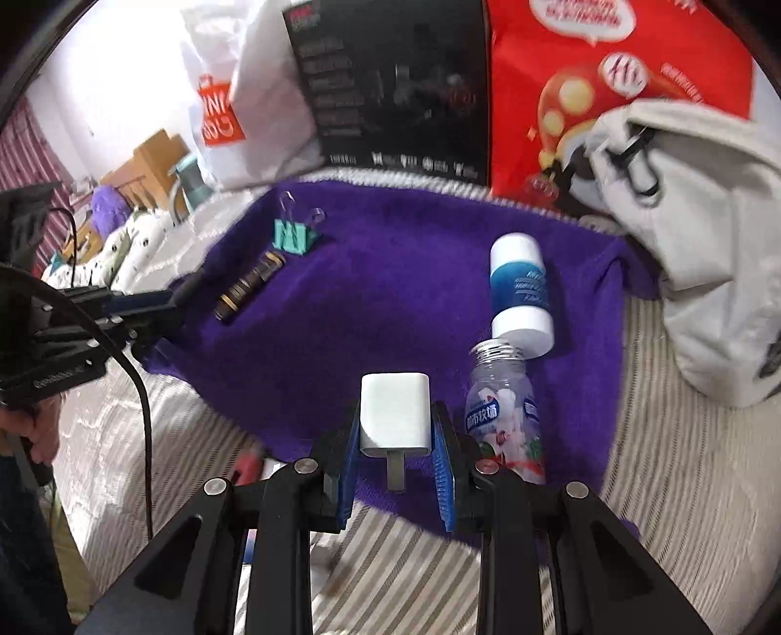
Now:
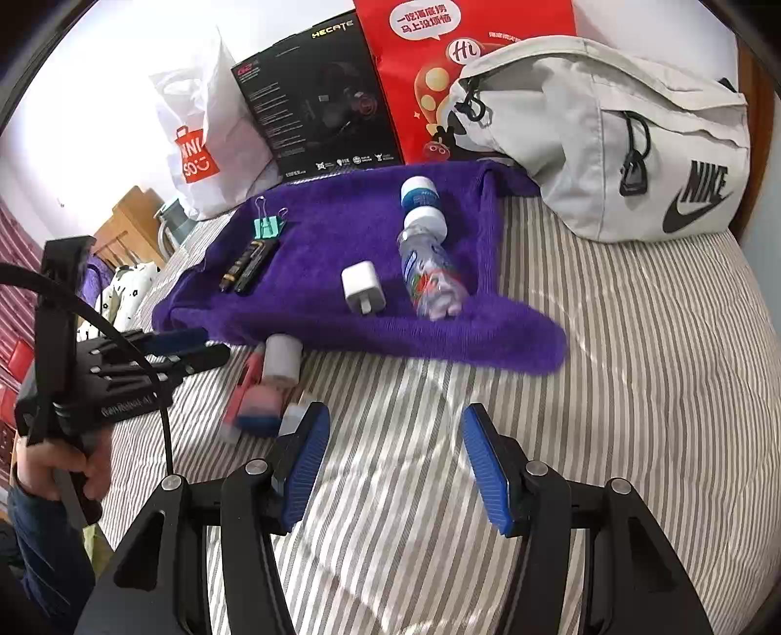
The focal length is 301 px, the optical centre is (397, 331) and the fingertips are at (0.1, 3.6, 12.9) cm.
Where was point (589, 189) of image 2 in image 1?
[733, 352]
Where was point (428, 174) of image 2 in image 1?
[533, 230]
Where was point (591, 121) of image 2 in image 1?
[777, 282]
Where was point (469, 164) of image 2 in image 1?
[590, 234]
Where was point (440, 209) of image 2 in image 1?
[548, 311]
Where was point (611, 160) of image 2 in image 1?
[766, 331]
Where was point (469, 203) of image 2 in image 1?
[578, 297]
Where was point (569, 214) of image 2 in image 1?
[688, 354]
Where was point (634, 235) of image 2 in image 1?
[742, 404]
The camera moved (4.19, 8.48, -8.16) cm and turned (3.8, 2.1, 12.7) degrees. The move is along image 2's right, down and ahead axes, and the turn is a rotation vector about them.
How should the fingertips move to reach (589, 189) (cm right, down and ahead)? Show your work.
Match in image 1: (733, 352)
Lens distortion: too large to triangulate
Depth ≈ 17.7 cm
Right of the camera ≈ 14.8 cm
Down from the camera ≈ -11.0 cm
Offset = (right, down, depth) − fingertips = (14.8, -11.0, 17.7) − (0.1, 3.6, 12.9) = (14.7, -14.6, 4.8) cm
Is that point where the fingertips would close? no
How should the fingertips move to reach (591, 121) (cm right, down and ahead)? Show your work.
Match in image 1: (777, 282)
Lens distortion: too large to triangulate
Depth ≈ 13.8 cm
Right of the camera ≈ 13.7 cm
Down from the camera ≈ -14.8 cm
Offset = (right, down, depth) − fingertips = (13.7, -14.8, 13.8) − (0.1, 3.6, 12.9) = (13.6, -18.4, 0.9) cm
Is that point where the fingertips would close? no
